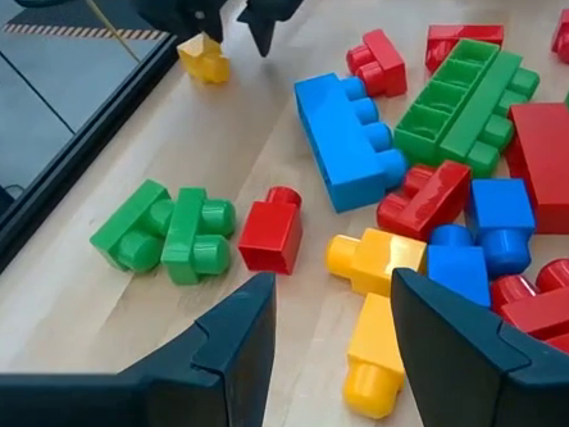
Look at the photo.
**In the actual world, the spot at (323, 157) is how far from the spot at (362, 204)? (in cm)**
about 4.5 centimetres

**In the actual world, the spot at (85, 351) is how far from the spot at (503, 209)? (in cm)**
about 28.4 centimetres

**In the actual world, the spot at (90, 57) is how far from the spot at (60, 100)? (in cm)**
about 39.6 centimetres

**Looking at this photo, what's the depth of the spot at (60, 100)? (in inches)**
about 86.6 inches

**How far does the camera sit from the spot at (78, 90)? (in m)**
about 2.233 metres

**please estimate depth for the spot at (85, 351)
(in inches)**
about 10.9 inches

